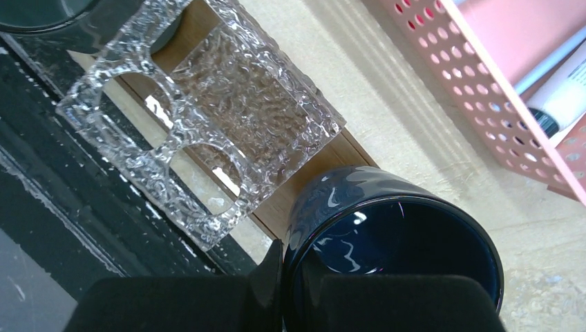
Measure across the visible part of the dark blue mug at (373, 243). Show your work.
Actual span: about 7.7 cm
Opposite edges: (286, 252), (485, 233)
Span in the image = sqrt((485 - 286)^2 + (252 - 233)^2) = 200 px
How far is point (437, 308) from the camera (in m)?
0.032
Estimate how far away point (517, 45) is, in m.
0.236
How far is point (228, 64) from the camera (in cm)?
21.0
